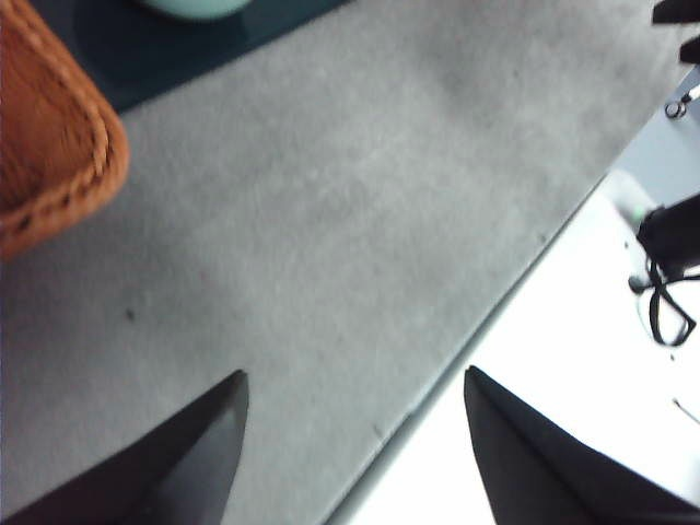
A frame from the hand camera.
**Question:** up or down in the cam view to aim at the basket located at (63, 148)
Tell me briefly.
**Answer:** Up, in the image.

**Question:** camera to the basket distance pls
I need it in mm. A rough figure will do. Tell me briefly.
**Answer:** Close to 238 millimeters.

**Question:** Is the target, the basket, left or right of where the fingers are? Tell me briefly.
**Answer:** Left.

